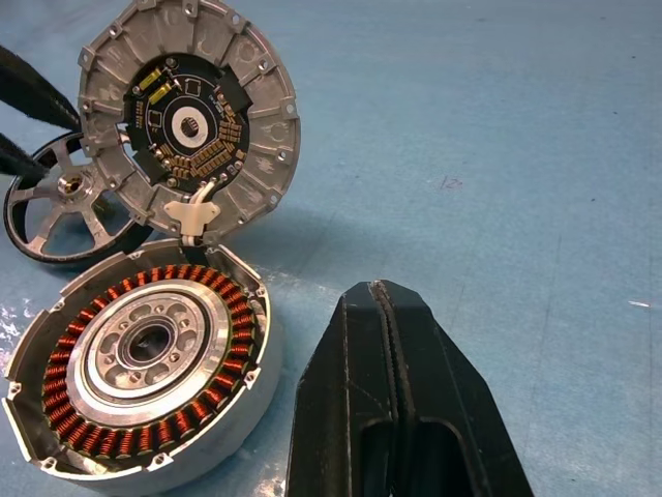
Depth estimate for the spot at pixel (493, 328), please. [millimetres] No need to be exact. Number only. 167
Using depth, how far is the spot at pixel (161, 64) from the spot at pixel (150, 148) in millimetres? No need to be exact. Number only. 34
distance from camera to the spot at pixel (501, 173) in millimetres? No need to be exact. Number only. 222
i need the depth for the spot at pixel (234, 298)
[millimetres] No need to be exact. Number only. 159
